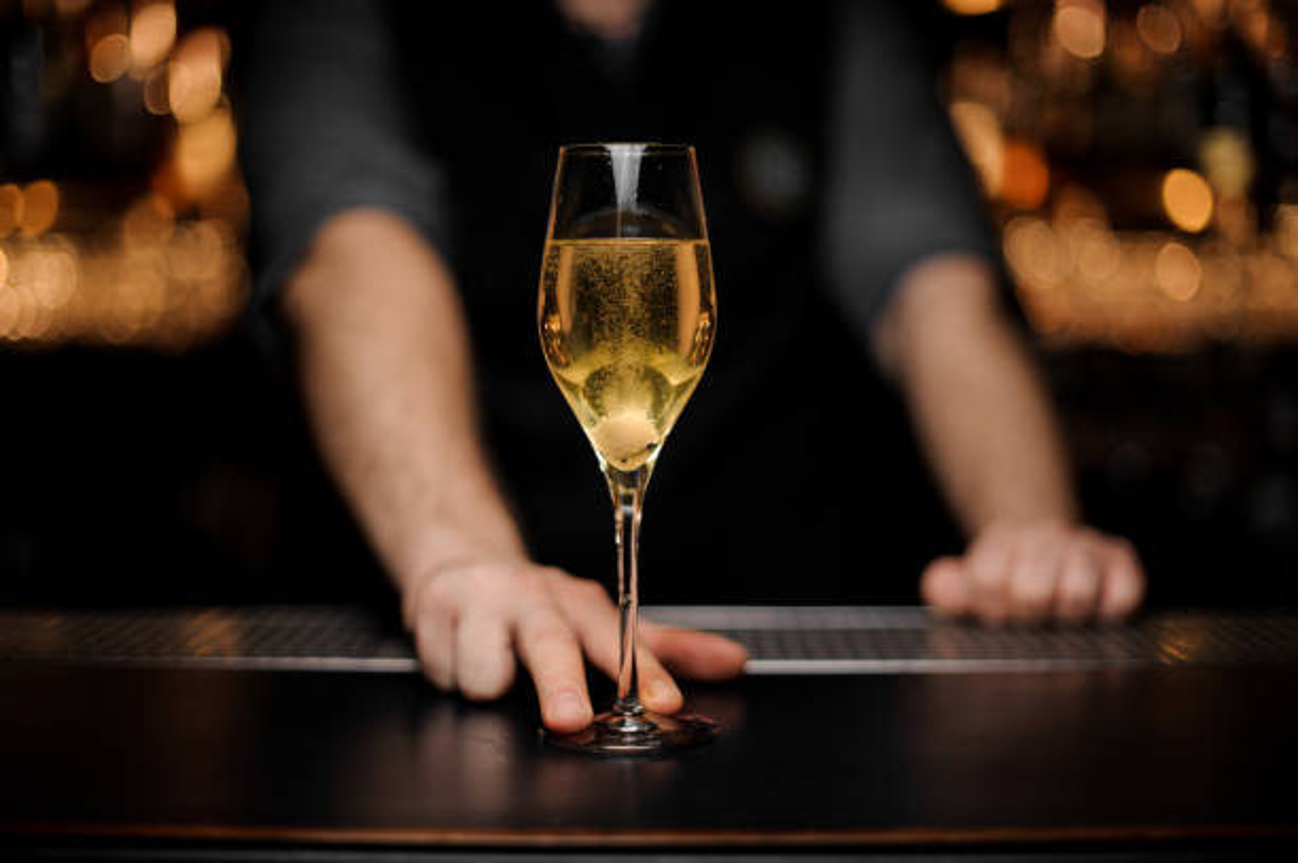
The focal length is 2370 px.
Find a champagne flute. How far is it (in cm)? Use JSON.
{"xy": [626, 361], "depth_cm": 88.0}
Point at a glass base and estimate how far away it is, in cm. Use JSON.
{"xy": [637, 734], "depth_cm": 84.6}
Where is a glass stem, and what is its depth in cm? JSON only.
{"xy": [628, 582], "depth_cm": 85.8}
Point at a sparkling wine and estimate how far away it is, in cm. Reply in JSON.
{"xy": [626, 336], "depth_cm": 87.6}
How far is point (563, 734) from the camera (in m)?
0.849
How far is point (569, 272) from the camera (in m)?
0.875
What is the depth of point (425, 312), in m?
1.295
